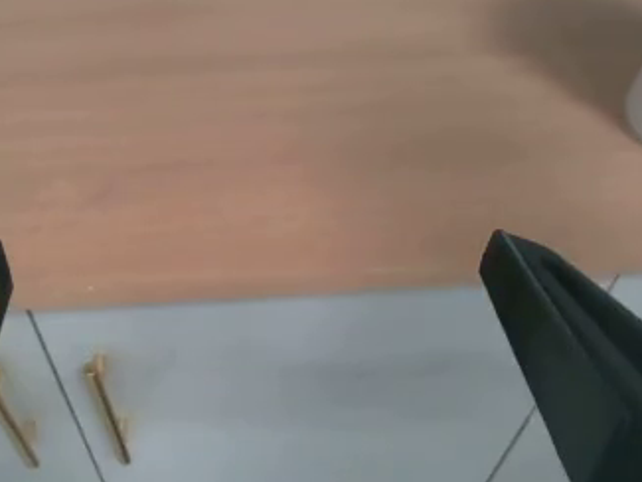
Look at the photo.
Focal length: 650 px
- nearer to lens (point (30, 358) / point (123, 78)): point (30, 358)
- dist point (439, 273) to point (611, 56) (inches): 13.3
- range to point (123, 378) (inches): 18.8
- point (611, 56) distance from viewpoint (inches): 25.2
- point (439, 273) camera range (inches): 16.6
